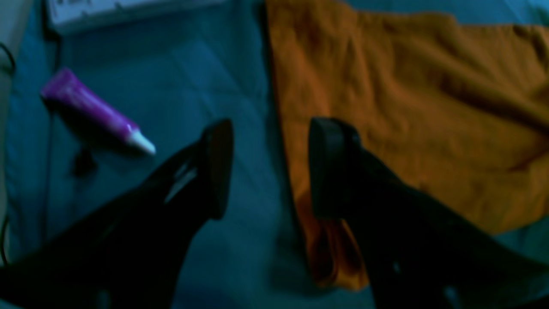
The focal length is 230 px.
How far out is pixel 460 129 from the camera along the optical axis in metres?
0.230

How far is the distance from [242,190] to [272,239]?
47 mm

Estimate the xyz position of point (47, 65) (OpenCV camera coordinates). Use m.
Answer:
(-0.165, -0.065, 0.163)

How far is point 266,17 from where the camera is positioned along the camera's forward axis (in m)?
0.198

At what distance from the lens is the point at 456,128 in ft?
0.753

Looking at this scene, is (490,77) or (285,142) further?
(490,77)

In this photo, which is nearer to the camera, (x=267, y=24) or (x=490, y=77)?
(x=267, y=24)

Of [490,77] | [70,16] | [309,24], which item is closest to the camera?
[70,16]

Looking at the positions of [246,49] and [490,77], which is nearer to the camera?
[246,49]

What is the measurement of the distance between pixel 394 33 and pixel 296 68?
108 mm

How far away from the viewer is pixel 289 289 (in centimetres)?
19.1

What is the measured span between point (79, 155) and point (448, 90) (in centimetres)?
32.5

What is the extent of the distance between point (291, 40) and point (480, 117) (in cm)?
20.8

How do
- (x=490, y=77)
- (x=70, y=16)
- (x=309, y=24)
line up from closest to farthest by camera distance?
(x=70, y=16)
(x=309, y=24)
(x=490, y=77)

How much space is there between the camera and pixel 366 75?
0.704 ft

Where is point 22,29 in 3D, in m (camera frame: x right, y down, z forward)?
(-0.180, -0.089, 0.158)

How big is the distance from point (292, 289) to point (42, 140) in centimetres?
21.4

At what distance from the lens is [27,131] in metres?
0.152

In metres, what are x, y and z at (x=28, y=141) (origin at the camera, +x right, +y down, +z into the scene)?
(-0.168, -0.010, 0.152)

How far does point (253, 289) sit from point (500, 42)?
35.6 centimetres

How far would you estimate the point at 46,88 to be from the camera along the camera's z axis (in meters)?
0.158

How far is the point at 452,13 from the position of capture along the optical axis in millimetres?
241

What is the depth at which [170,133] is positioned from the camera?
0.595ft
